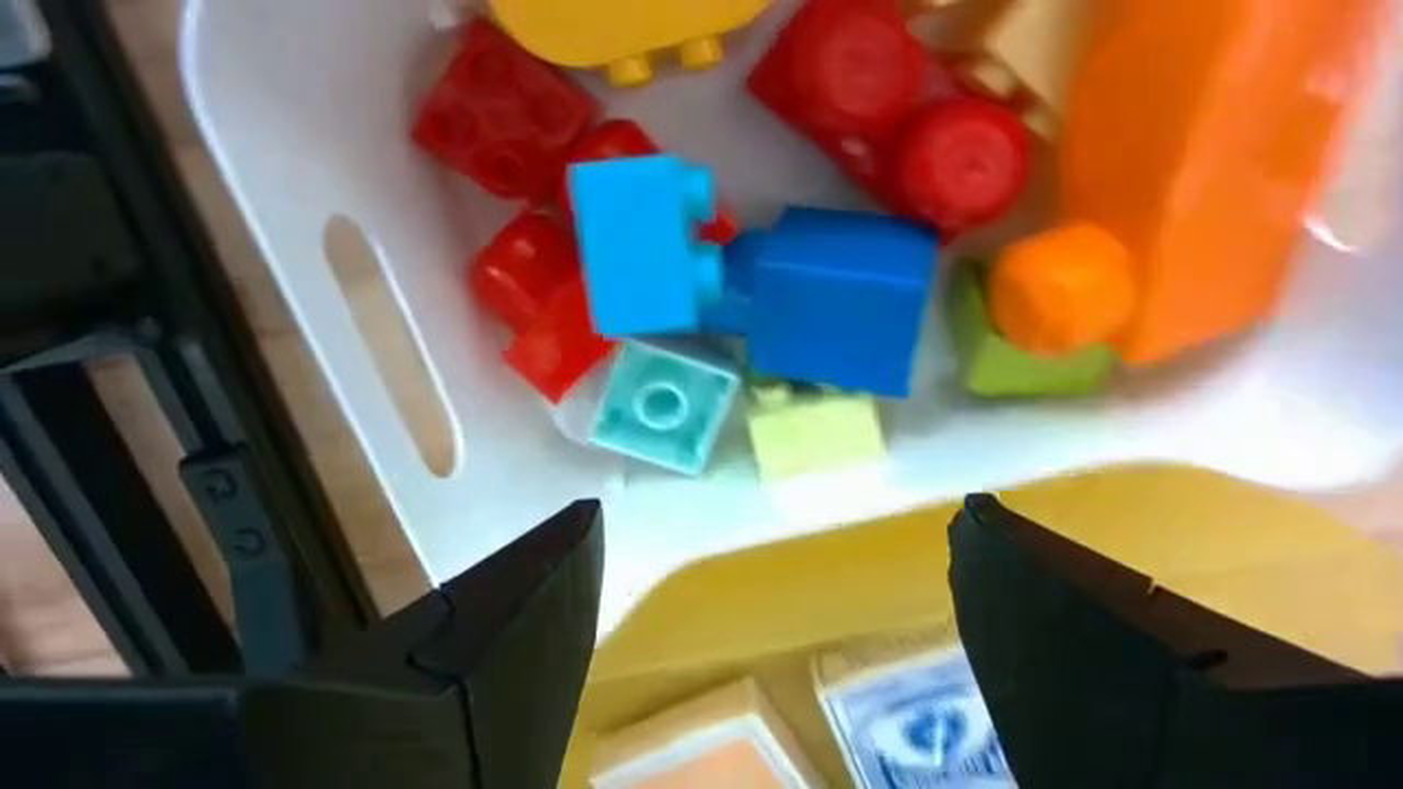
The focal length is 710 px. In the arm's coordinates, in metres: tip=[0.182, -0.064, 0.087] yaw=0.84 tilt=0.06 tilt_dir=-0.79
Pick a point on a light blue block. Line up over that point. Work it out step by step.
Light blue block: at (669, 391)
Going straight down, the gripper lands at: (751, 367)
Error right in the picture ≈ -0.020 m
Error up in the picture ≈ -0.010 m
Picture right, in the arm's axes = (cos(yaw), sin(yaw)) = (cos(0.84), sin(0.84)) = (0.667, 0.745)
Picture up, in the arm's axes = (-sin(yaw), cos(yaw)) = (-0.745, 0.667)
Move = error right · picture right + error up · picture up = -0.020 · (0.667, 0.745) + (-0.010) · (-0.745, 0.667) = (-0.006, -0.022) m
Target = tip + move = (0.182, -0.064) + (-0.006, -0.022) = (0.176, -0.086) m
Length of the move = √((-0.006)² + (-0.022)²) = 0.023 m
Lined up already (within 0.02 m)? 0.023 ≥ 0.02, so no
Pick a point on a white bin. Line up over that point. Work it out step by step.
White bin: at (1274, 413)
Going straight down, the gripper lands at: (751, 367)
Error right in the picture ≈ 0.110 m
Error up in the picture ≈ -0.002 m
Picture right, in the arm's axes = (cos(yaw), sin(yaw)) = (cos(0.84), sin(0.84)) = (0.667, 0.745)
Picture up, in the arm's axes = (-sin(yaw), cos(yaw)) = (-0.745, 0.667)
Move = error right · picture right + error up · picture up = 0.110 · (0.667, 0.745) + (-0.002) · (-0.745, 0.667) = (0.075, 0.081) m
Target = tip + move = (0.182, -0.064) + (0.075, 0.081) = (0.257, 0.017) m
Length of the move = √(0.075² + 0.081²) = 0.110 m
Lined up already (within 0.02 m)? 0.110 ≥ 0.02, so no
